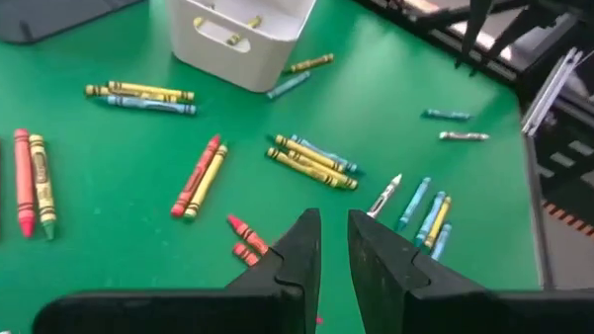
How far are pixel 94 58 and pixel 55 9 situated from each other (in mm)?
51

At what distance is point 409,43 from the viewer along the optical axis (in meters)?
0.55

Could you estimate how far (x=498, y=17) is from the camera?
54.6 centimetres

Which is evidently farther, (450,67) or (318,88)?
(450,67)

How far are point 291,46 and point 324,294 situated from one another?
237mm

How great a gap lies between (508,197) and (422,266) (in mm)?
430

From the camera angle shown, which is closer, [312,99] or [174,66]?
[174,66]

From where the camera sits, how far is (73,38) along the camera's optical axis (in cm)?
33.2

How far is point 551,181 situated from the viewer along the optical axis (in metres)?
0.67

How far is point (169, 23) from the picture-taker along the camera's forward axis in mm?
324

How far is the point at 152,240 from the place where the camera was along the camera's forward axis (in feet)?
0.82

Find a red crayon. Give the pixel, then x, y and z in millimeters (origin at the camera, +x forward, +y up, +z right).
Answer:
(246,229), at (271, -53, -42)

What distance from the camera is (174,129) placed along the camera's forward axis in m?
0.31

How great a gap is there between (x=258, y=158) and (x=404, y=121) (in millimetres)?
219

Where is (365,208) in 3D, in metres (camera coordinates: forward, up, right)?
(0.329, -0.042, 0.070)

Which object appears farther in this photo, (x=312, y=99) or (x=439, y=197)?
(x=312, y=99)

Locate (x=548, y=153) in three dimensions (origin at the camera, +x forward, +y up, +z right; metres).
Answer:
(0.638, 0.028, 0.516)

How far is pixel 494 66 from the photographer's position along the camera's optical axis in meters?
0.58
